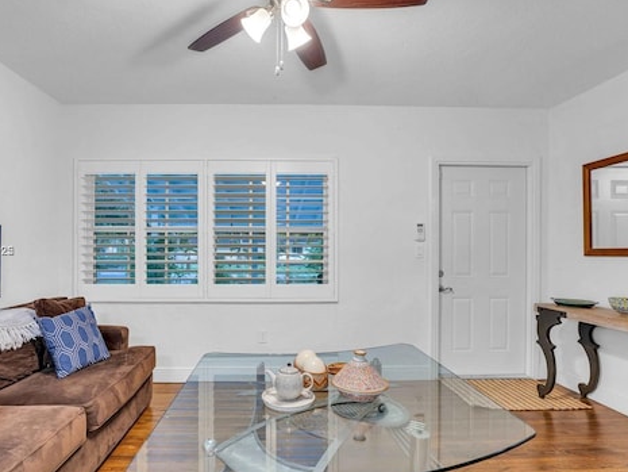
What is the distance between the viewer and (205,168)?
340 cm

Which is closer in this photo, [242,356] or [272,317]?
[242,356]

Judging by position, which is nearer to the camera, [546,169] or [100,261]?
[100,261]

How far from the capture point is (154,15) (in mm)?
2108

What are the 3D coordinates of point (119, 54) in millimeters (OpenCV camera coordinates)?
(-1340, -1236, 2499)

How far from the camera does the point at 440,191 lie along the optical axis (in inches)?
147

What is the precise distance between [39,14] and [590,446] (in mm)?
4193

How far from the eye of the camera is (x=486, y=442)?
1.40 m

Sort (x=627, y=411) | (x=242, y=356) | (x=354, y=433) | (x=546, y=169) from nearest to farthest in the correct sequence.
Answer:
(x=354, y=433) < (x=242, y=356) < (x=627, y=411) < (x=546, y=169)

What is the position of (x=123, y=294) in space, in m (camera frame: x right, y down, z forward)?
(-1.75, 0.53, 3.26)

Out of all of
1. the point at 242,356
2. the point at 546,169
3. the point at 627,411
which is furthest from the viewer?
the point at 546,169

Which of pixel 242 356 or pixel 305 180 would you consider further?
pixel 305 180

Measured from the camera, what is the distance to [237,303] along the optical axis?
340 centimetres

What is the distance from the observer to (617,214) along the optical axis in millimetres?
3157

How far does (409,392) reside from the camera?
1837mm

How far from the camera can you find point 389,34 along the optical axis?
7.97 feet

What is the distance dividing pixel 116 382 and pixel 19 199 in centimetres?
172

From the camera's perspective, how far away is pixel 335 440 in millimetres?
1389

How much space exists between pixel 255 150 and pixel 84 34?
1.58m

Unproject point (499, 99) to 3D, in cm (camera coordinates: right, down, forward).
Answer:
(159, -118, 356)

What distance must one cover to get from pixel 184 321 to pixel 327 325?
1.32 m

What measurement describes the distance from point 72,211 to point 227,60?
1.98 meters

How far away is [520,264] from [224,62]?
318cm
